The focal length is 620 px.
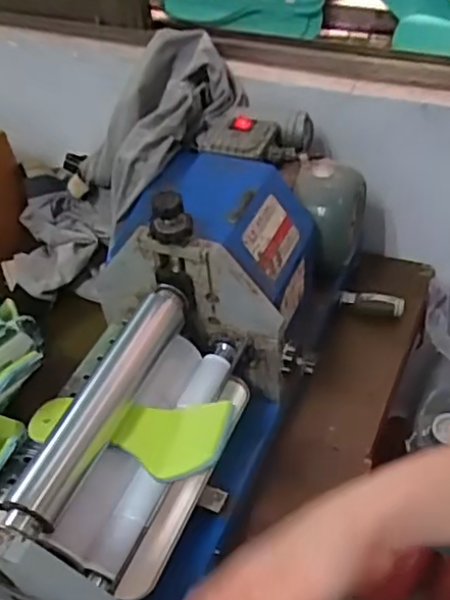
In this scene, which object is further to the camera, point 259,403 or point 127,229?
point 127,229

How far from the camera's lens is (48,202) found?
107.7cm

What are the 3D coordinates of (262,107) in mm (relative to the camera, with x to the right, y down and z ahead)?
(49, -232, 879)

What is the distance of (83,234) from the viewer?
99.8 cm

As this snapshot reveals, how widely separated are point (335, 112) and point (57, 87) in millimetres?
488

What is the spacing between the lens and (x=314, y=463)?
0.76 meters

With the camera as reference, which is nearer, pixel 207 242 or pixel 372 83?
pixel 207 242

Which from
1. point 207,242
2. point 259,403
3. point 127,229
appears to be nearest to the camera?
point 207,242

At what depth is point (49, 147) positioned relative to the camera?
1.29m

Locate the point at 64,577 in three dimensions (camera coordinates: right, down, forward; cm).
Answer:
(-12.0, 20.5, 43.0)

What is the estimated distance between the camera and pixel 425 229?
972 mm

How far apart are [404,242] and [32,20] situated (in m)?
0.64

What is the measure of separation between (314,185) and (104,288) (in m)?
0.29

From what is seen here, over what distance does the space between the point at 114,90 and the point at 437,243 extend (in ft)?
1.85

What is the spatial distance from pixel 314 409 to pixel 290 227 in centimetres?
22.4

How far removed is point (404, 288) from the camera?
0.92 m

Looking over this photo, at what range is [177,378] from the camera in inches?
27.58

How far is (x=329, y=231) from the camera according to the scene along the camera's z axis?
0.84 meters

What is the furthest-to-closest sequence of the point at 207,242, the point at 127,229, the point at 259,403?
the point at 127,229
the point at 259,403
the point at 207,242

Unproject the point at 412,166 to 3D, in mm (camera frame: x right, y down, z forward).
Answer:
(260, -171, 926)

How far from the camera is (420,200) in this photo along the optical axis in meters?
0.95

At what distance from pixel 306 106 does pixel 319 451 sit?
17.74 inches
